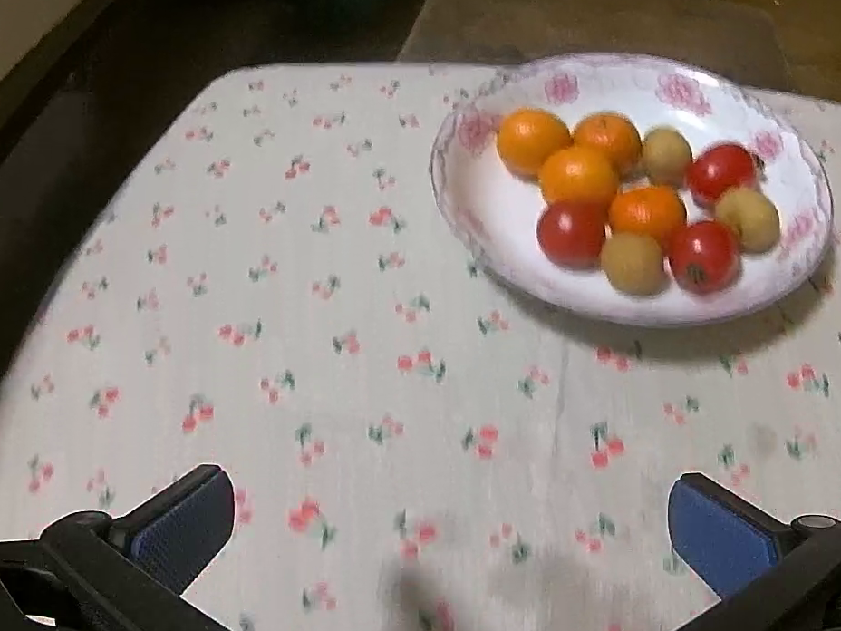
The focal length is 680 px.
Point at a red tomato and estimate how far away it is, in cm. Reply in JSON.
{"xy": [707, 248], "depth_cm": 26.1}
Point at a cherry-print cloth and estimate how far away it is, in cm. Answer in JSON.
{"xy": [455, 465], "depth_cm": 24.5}
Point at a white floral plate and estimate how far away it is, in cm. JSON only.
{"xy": [485, 203], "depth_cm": 30.8}
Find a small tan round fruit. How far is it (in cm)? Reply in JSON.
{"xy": [741, 208], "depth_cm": 27.4}
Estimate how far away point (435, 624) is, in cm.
21.0
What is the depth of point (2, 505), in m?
0.234
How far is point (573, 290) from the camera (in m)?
0.282
